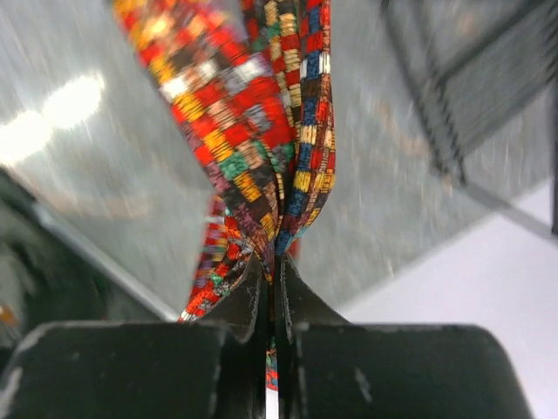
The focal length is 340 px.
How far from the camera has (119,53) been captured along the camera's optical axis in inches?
8.64

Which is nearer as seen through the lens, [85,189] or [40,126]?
[40,126]

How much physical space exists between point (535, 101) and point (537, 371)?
293 mm

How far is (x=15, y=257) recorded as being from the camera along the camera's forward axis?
26.3cm

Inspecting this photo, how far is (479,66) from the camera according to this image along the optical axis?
320 millimetres

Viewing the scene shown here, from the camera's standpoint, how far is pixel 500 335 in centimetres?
39.7

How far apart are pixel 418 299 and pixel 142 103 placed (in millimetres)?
414

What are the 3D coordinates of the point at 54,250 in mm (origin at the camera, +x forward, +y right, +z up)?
(268, -177, -32)

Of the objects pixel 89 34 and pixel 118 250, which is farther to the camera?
pixel 118 250

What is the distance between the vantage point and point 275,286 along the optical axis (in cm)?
10.1

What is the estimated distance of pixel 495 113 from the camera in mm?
360

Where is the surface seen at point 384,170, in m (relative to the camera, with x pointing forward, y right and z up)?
(0.350, 0.110, 0.041)

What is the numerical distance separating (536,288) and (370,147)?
0.288 m

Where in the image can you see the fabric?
(261, 131)

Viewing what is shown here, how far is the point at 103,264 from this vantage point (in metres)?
0.295

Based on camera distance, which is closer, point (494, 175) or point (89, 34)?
point (89, 34)

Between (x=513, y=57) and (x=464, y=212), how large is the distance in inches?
7.37

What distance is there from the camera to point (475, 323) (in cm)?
41.7
